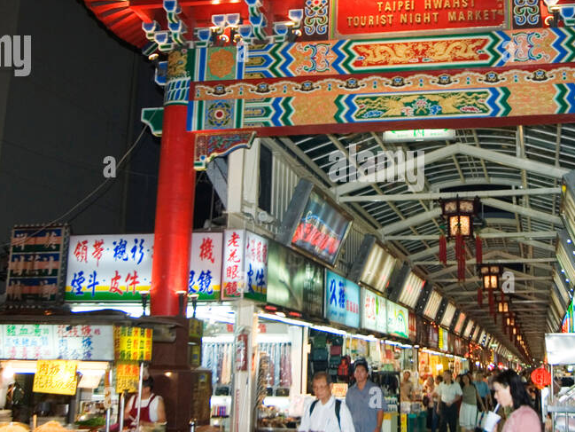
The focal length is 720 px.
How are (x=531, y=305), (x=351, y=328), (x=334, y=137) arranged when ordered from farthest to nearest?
(x=531, y=305) > (x=351, y=328) > (x=334, y=137)

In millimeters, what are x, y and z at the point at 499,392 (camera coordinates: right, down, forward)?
(1779, 1483, 5926)

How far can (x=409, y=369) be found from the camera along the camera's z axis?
2551 centimetres

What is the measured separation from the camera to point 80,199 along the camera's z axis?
19472mm

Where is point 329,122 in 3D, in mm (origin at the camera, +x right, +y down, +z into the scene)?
(610, -1336, 10375)

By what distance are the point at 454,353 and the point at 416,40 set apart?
25.5 meters

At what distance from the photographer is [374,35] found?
10375 millimetres

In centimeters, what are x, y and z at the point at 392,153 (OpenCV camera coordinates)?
(226, -134, 1543)

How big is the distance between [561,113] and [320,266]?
25.0ft

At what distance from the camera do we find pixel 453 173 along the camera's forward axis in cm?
1771

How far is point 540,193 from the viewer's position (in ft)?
51.9

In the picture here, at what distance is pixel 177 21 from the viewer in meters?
11.2

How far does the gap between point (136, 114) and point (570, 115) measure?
14627mm

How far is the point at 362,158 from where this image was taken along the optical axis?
15.9m

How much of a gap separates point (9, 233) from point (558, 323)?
23.6 metres

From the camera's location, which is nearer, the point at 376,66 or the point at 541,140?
the point at 376,66

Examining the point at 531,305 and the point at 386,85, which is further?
the point at 531,305

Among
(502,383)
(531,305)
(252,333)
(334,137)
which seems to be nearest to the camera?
(502,383)

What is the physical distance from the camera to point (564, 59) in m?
9.65

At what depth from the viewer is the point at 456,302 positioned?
33.4 metres

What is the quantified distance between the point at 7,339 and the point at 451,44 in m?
7.71

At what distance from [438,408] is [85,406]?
1412 centimetres

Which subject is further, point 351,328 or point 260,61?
point 351,328
